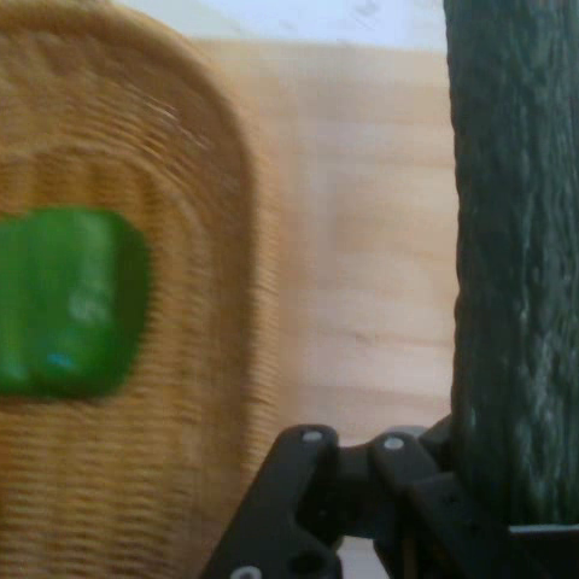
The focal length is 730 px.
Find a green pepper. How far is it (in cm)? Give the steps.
Location: (68, 265)
Opposite edges: (69, 208), (69, 396)
Size in pixels = 396 - 208 = 188 px
Actual size: about 8.3 cm
Depth = focal length * actual size / size in pixels = 730 * 8.3 / 188 = 32.2 cm
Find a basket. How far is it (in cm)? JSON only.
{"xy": [124, 485], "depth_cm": 32.9}
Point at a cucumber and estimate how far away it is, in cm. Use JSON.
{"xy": [534, 397], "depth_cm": 13.9}
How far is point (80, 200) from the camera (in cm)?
36.7
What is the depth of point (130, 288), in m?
0.333
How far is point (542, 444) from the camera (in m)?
0.137
